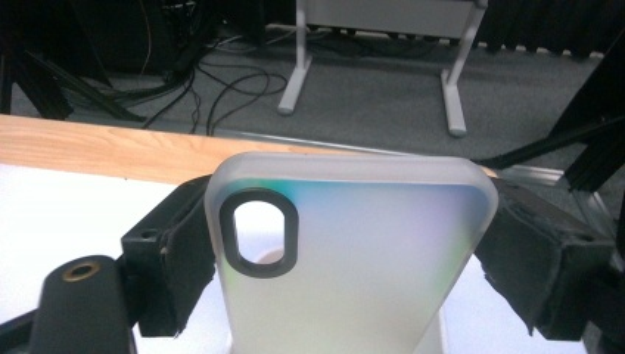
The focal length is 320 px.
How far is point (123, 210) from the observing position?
302mm

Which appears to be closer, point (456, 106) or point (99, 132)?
point (99, 132)

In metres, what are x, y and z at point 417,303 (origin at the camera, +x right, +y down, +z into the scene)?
(0.030, 0.036, 0.090)

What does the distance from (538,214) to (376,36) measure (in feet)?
7.088

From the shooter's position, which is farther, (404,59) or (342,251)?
(404,59)

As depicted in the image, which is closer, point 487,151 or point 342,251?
point 342,251

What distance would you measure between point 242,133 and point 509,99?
132.6 cm

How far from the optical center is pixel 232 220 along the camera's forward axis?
7.4 centimetres

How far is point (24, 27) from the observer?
3.806 feet

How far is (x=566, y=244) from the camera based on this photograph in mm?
61

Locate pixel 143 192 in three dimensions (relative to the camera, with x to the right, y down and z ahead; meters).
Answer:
(-0.167, 0.016, 0.318)

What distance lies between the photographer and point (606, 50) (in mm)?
1843

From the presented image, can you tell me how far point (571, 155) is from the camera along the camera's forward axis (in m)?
1.330

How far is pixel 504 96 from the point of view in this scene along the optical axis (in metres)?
1.613

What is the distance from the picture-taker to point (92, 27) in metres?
1.267

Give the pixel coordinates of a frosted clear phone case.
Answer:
(347, 242)

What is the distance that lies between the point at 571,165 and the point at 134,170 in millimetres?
1472

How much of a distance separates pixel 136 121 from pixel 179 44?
1.472 feet
